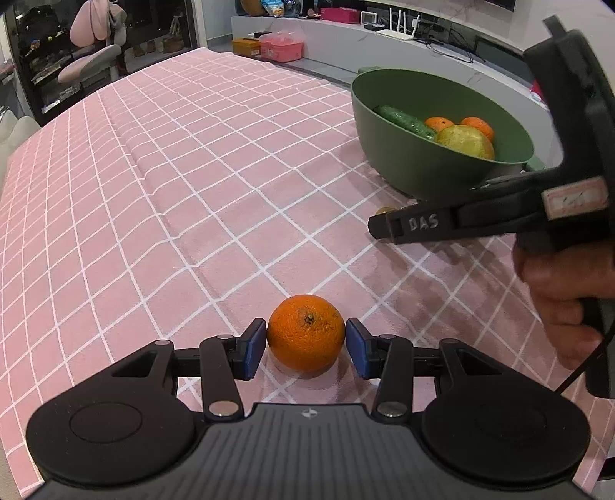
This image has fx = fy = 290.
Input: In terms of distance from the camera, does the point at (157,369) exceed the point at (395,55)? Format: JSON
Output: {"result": false}
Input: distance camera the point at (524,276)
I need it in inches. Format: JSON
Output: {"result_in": 5.0}
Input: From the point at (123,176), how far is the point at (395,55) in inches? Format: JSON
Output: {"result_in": 61.9}
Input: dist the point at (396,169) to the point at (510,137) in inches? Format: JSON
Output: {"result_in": 6.5}
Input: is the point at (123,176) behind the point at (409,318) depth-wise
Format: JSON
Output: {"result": true}
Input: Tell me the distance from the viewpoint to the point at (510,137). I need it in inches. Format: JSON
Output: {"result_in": 9.7}
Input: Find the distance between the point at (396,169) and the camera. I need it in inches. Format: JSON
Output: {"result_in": 9.1}
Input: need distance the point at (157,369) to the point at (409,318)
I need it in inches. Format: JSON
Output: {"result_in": 6.7}
